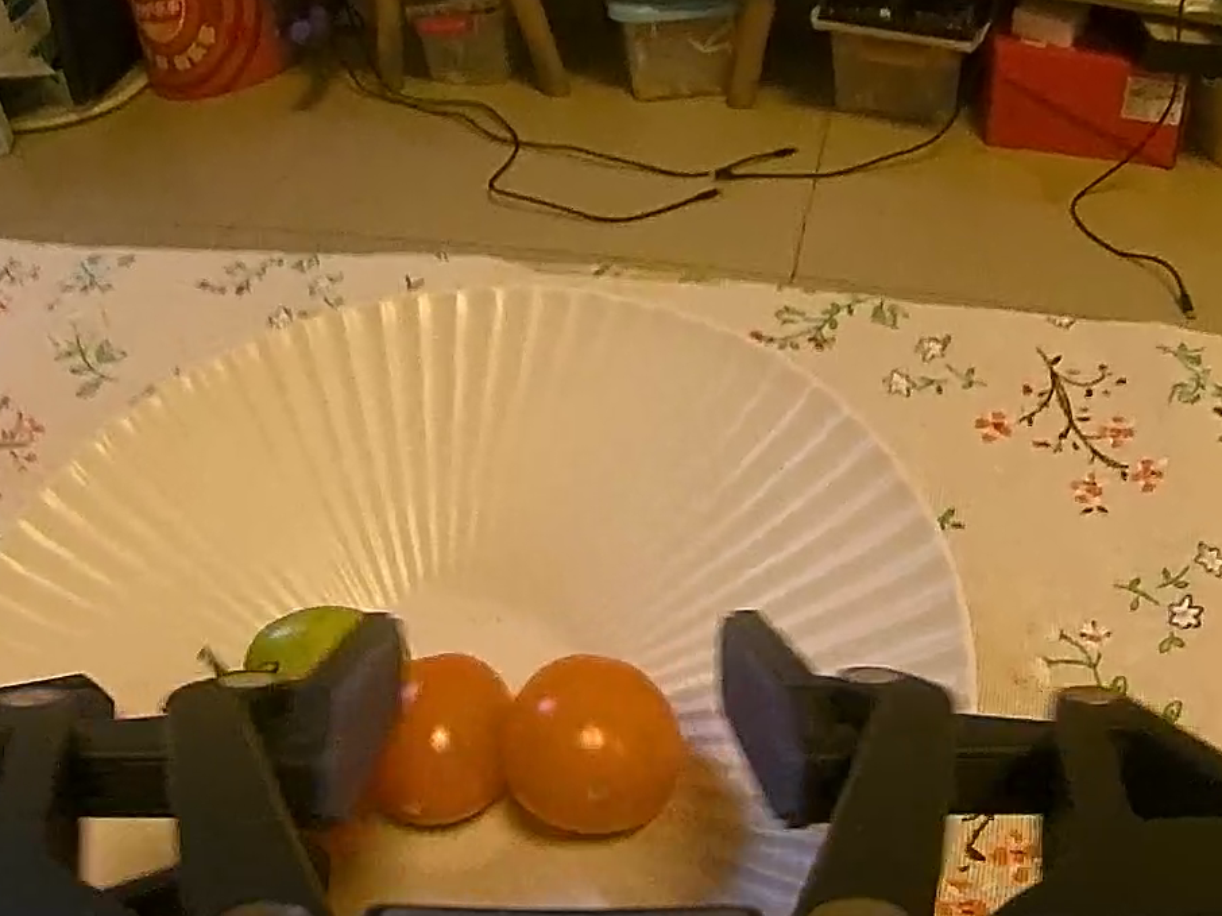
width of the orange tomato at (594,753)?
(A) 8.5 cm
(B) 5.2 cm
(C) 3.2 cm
C
